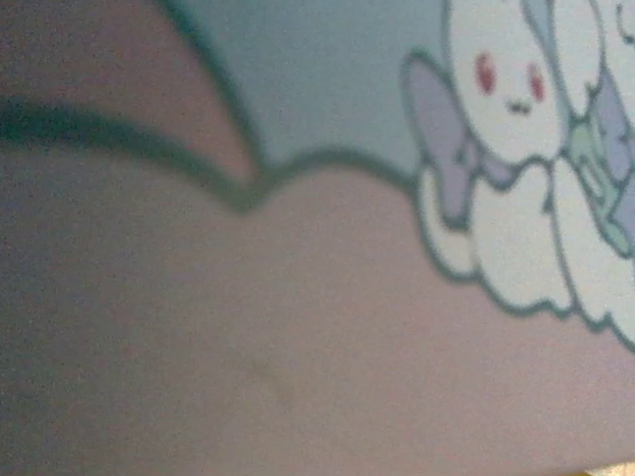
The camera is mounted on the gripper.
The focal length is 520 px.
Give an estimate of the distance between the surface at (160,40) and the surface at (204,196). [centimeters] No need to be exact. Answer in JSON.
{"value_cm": 1}
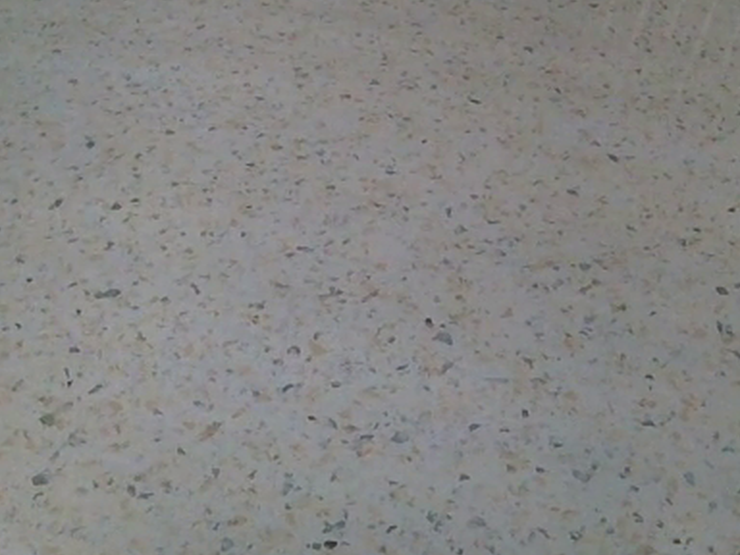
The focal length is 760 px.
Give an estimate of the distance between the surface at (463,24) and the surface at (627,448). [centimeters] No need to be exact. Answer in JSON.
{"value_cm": 21}
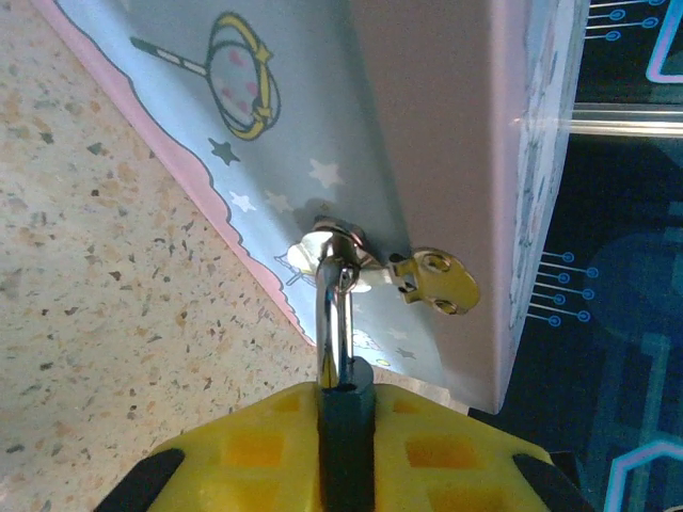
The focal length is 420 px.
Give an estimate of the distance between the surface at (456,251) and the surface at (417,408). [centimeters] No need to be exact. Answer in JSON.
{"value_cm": 3}
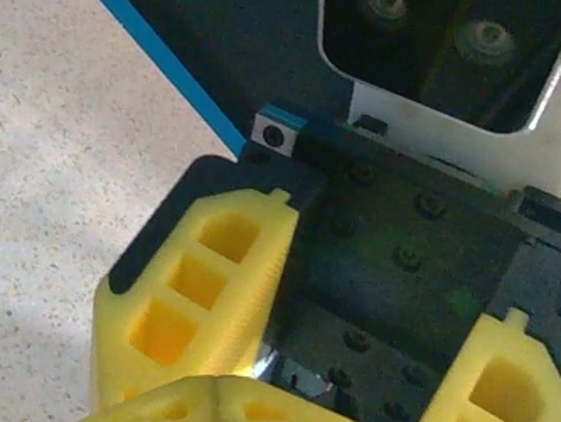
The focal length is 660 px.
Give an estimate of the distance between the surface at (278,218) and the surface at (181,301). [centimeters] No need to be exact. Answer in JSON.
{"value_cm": 3}
